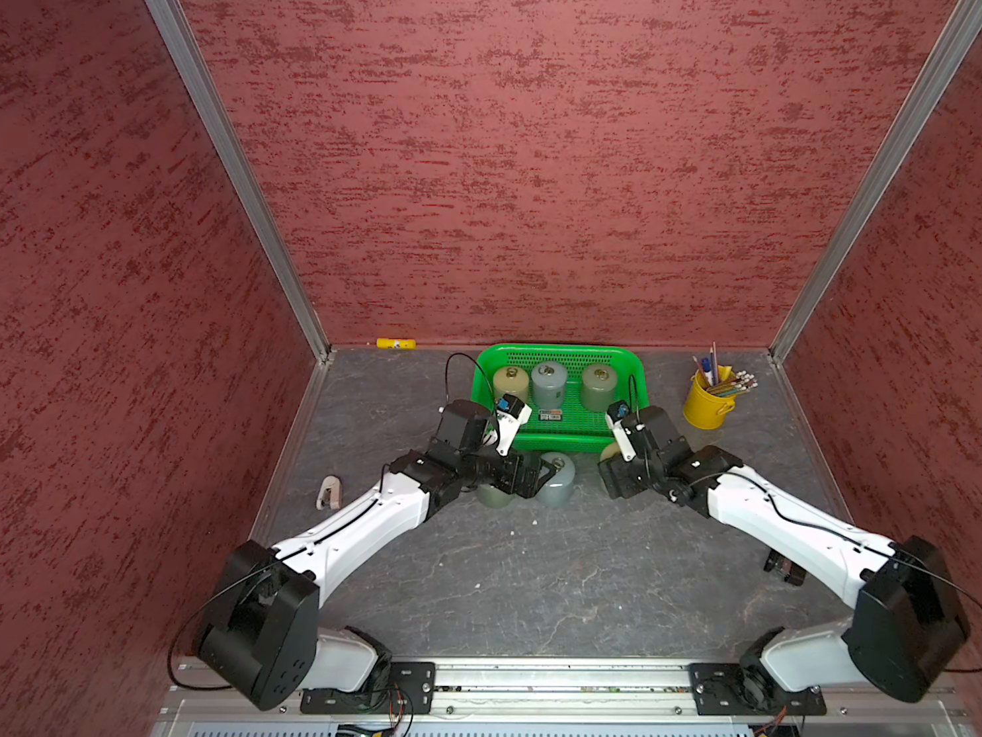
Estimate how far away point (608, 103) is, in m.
0.814
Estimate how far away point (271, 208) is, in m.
0.972
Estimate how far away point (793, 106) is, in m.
0.823
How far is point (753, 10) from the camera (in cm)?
71.8
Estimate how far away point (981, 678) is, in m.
0.716
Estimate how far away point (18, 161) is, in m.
0.525
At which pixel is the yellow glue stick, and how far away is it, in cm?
(399, 343), 124.3 cm
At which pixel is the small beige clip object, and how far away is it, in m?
(330, 487), 0.960 m
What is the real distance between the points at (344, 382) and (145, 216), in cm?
53.6
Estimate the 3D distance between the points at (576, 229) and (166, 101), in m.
0.714
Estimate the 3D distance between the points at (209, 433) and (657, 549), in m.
0.836
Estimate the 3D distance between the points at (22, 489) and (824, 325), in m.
1.387
